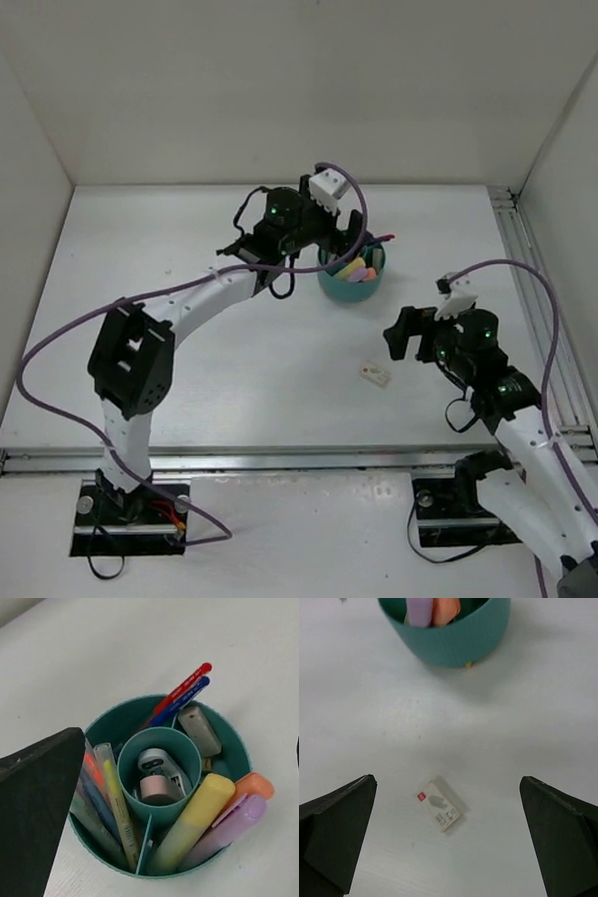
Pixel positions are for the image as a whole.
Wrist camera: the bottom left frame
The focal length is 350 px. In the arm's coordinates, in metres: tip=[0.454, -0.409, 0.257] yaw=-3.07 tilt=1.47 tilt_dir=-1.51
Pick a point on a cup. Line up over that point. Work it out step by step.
Cup: at (228, 730)
Spot straight below the gripper: (177, 817)
Offset right in the image: about 0.042 m
Offset up in the image: about 0.080 m
Image right, in the arm's axes = (cos(yaw), sin(yaw)) = (cos(-3.07), sin(-3.07)) = (-0.997, -0.072)
Image up, in the arm's axes = (-sin(yaw), cos(yaw)) = (0.072, -0.997)
Move = offset right * image right + offset up * image up = 0.042 * (-0.997, -0.072) + 0.080 * (0.072, -0.997) = (-0.036, -0.083) m
Target = tip + move = (0.454, -0.409) + (-0.036, -0.083) = (0.418, -0.492) m
Distance to move = sqrt((-0.036)^2 + (-0.083)^2) = 0.090 m
Lined up before the move (within 0.02 m)? 0.090 >= 0.02, so no
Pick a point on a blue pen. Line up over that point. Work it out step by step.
Blue pen: at (178, 702)
Spot straight below the gripper: (177, 817)
Offset right in the image: about -0.004 m
Offset up in the image: about 0.090 m
Image right, in the arm's axes = (cos(yaw), sin(yaw)) = (cos(-3.07), sin(-3.07)) = (-0.997, -0.072)
Image up, in the arm's axes = (-sin(yaw), cos(yaw)) = (0.072, -0.997)
Move = offset right * image right + offset up * image up = -0.004 * (-0.997, -0.072) + 0.090 * (0.072, -0.997) = (0.010, -0.089) m
Target = tip + move = (0.454, -0.409) + (0.010, -0.089) = (0.464, -0.498) m
Distance to move = sqrt(0.010^2 + (-0.089)^2) = 0.090 m
Lined up before the move (within 0.02 m)? 0.090 >= 0.02, so no
